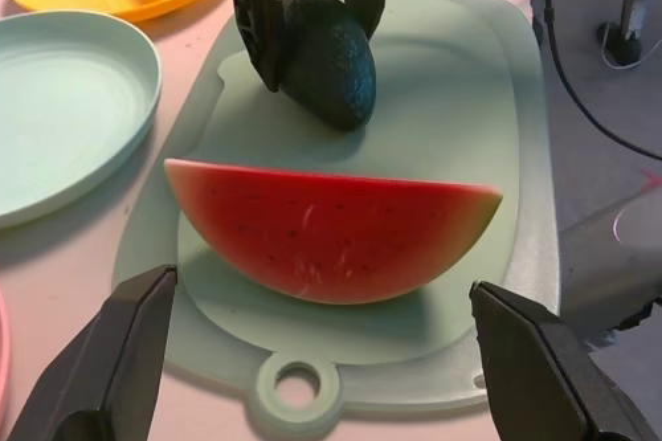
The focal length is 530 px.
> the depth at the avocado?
270 millimeters
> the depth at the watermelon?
194 millimeters
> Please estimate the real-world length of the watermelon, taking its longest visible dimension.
104 millimeters
